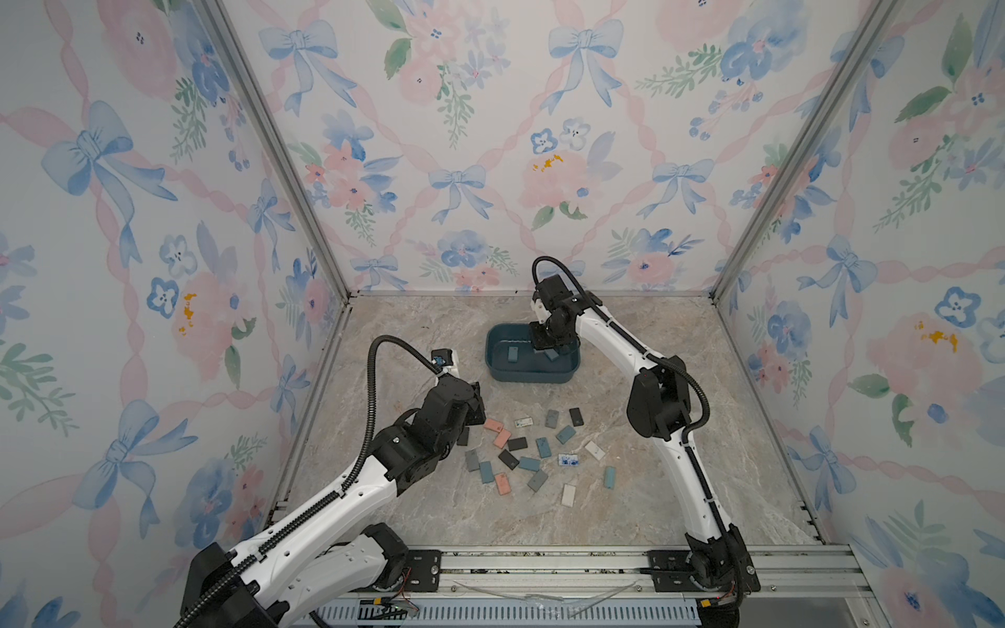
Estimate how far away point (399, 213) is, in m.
1.04
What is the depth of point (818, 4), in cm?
71.5
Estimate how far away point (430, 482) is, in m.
0.86
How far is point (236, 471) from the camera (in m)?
0.78
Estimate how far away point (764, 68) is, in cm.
78.8
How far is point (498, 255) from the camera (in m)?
1.16
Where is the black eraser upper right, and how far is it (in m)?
(575, 414), 0.965 m
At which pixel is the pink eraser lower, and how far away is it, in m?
(501, 439), 0.922 m
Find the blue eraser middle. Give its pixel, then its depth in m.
(545, 451), 0.904 m
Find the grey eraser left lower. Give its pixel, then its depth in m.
(472, 457), 0.900 m
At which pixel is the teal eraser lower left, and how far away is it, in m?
(487, 468), 0.885 m
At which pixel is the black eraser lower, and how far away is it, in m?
(506, 457), 0.899 m
